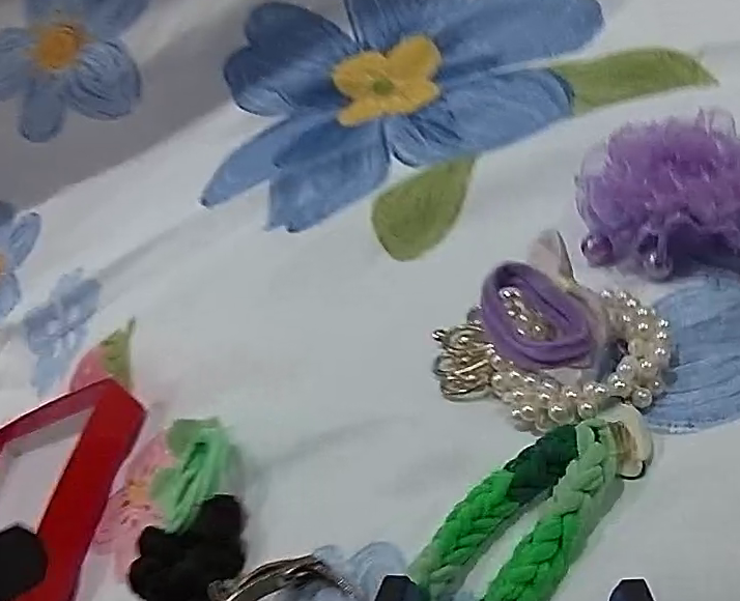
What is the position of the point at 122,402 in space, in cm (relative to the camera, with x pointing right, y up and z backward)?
(-13.5, -4.8, -32.5)

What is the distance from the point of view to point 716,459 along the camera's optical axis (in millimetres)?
145

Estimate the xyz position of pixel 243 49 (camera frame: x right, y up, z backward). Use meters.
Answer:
(-0.105, 0.197, -0.467)

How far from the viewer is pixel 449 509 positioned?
183 mm

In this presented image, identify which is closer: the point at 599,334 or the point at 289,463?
the point at 599,334

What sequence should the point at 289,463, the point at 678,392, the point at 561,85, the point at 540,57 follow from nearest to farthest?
the point at 678,392, the point at 289,463, the point at 561,85, the point at 540,57

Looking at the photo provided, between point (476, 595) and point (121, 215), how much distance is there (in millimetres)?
442

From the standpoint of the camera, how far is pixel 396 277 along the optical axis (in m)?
0.278

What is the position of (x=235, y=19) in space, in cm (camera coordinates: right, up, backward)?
(-11.2, 22.0, -45.8)

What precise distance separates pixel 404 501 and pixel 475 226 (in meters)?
0.130

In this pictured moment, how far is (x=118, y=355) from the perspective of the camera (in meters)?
0.382

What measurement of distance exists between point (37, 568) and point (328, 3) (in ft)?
1.366

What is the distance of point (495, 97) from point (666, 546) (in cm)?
27.6

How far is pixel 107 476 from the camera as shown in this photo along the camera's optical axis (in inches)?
11.99

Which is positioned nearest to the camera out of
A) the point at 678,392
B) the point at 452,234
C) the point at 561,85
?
the point at 678,392

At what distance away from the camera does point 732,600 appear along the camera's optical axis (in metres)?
0.119

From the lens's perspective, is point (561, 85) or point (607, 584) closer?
point (607, 584)

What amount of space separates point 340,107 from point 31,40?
0.299 metres

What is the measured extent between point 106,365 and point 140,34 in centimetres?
26.8

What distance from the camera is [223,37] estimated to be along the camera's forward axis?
46.5cm

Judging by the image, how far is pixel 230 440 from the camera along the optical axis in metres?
0.266

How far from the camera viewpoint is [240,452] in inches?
10.11

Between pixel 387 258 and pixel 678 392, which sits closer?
pixel 678 392
